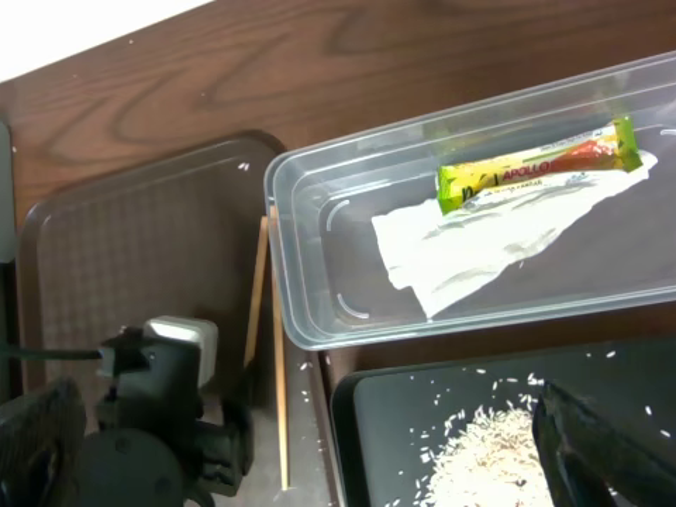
The spot at (x=179, y=445) appears at a camera distance of 28.2 centimeters.
The distance between the lens and the spot at (x=518, y=126) is 32.7 centimeters.
In this photo, of the spot at (x=535, y=64) and the spot at (x=176, y=372), the one closer to the camera is the spot at (x=176, y=372).
